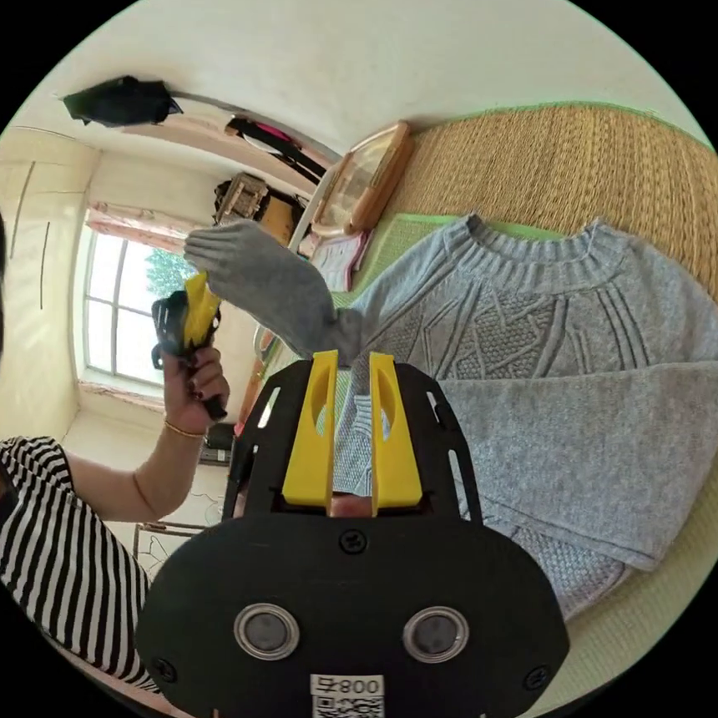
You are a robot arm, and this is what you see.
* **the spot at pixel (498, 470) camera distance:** 21.7 cm
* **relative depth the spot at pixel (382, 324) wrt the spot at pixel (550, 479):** 24.2 cm
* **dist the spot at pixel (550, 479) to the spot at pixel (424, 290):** 31.6 cm
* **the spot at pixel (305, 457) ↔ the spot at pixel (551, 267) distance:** 30.8 cm
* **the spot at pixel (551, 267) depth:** 20.5 cm
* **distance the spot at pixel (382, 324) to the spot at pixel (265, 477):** 36.8 cm
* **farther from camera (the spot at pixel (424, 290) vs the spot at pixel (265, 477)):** the spot at pixel (424, 290)
